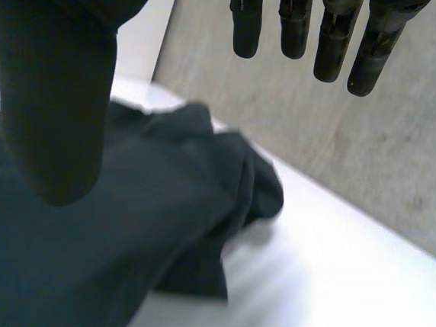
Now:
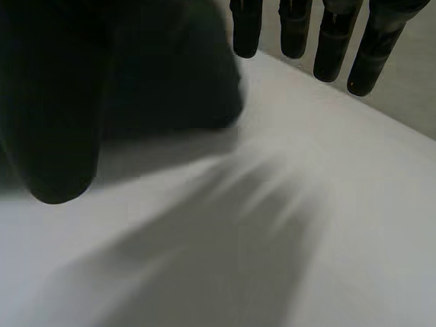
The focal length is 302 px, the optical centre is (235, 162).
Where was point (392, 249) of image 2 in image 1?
out of view
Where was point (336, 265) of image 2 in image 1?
out of view
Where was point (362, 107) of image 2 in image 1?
[411, 250]
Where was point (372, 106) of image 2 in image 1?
[423, 249]
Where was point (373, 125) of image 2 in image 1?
[427, 279]
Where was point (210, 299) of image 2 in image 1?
out of view
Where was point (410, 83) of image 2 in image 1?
out of view
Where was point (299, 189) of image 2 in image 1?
out of view
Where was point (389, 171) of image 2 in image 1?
out of view
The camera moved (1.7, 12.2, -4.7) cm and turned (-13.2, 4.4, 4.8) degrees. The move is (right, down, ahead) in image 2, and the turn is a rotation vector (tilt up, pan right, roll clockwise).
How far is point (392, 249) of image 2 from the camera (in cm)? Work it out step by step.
In image 1: out of view, so can't triangulate
Estimated depth ≈ 37.8 cm
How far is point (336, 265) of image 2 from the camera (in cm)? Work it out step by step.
In image 1: out of view, so can't triangulate
Estimated depth ≈ 34.1 cm
